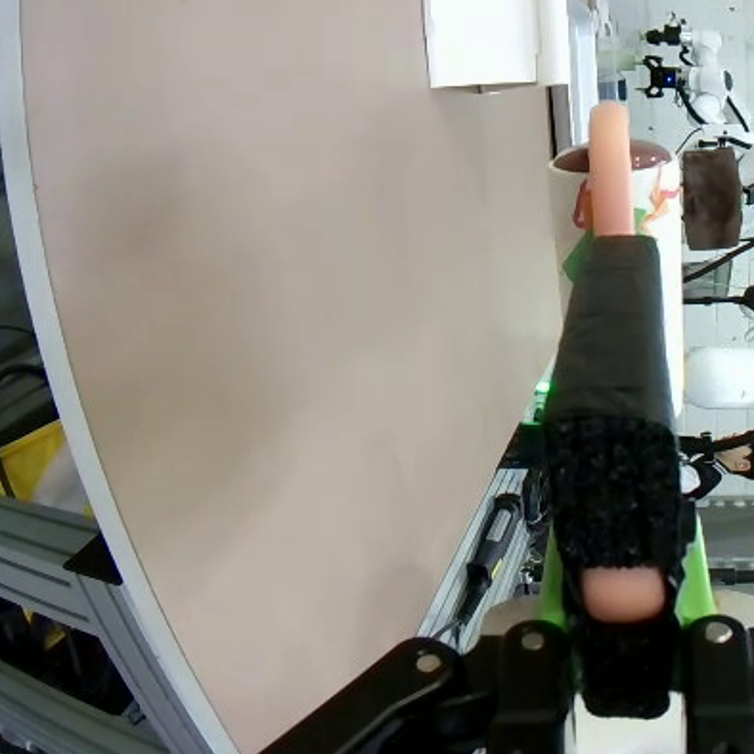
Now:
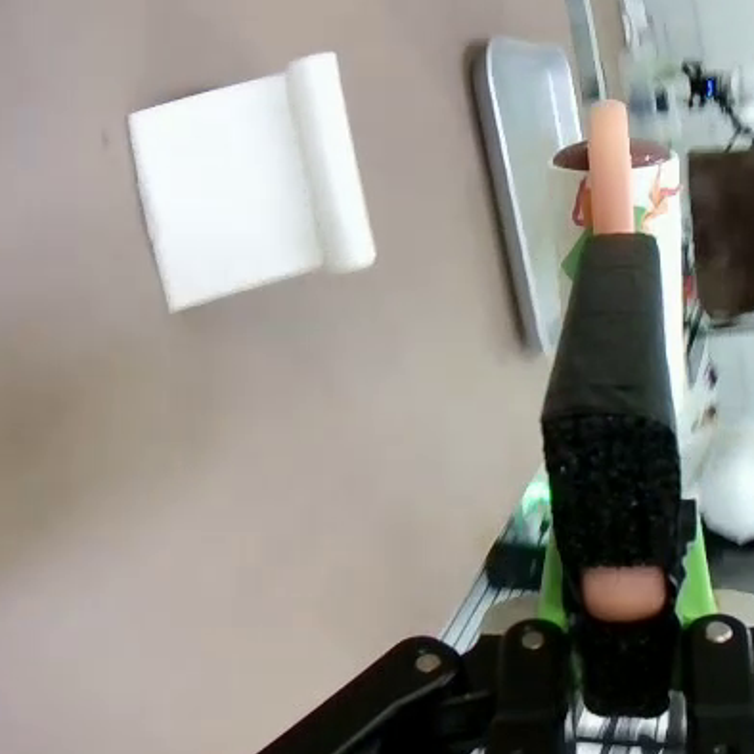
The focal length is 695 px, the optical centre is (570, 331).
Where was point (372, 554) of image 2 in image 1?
[493, 334]
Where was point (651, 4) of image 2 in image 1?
[611, 5]
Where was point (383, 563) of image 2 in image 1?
[497, 347]
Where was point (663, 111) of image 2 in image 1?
[623, 100]
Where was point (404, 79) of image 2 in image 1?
hidden
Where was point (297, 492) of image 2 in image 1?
[467, 258]
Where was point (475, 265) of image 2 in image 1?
[542, 153]
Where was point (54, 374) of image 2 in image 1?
[382, 92]
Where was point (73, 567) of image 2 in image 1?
[374, 232]
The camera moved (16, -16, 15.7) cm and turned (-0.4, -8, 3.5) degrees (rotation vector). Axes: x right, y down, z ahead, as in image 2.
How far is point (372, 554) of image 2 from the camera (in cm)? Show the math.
Same point in image 1: (493, 334)
Lens distortion: too large to triangulate
Depth by eye ≈ 46.8 cm
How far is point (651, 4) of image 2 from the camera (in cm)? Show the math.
Same point in image 1: (611, 5)
Lens distortion: too large to triangulate
Depth by eye ≈ 349.4 cm
